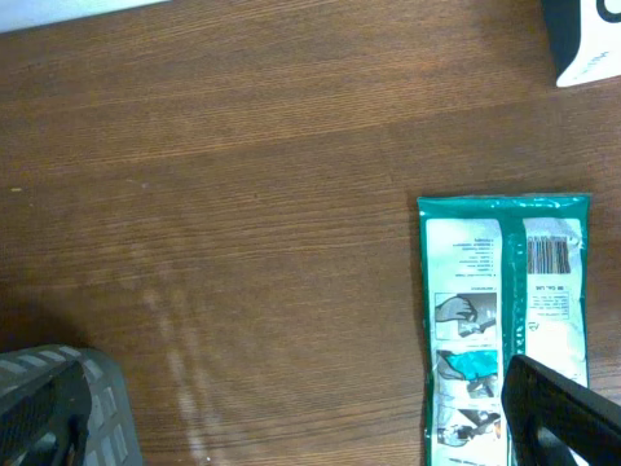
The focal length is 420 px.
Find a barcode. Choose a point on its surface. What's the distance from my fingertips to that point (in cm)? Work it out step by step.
Where the fingertips would meet: at (295, 382), depth ~ 9.5 cm
Barcode: at (546, 246), depth ~ 34.7 cm
Ahead = object depth - fingertip depth = 34.7 - 9.5 = 25.2 cm
Right of the fingertips ~ 20.6 cm
Down from the fingertips ~ -2.3 cm
Straight-line distance = sqrt(ahead**2 + right**2 + down**2) = sqrt(25.2**2 + 20.6**2 + (-2.3)**2) = 32.6 cm
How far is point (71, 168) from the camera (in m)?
0.396
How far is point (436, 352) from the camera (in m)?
0.353
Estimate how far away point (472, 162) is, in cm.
37.0
